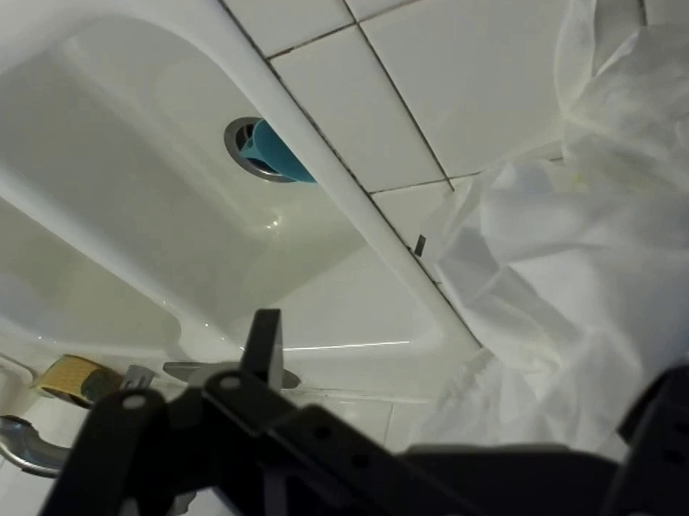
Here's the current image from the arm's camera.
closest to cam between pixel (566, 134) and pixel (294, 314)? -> Pixel (566, 134).
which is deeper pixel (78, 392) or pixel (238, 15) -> Pixel (78, 392).
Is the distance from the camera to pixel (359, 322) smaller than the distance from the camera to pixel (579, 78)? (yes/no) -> No.
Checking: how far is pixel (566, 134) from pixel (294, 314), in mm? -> About 469 mm.
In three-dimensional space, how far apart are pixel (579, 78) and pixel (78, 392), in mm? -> About 957 mm.
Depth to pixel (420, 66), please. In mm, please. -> About 265 mm.
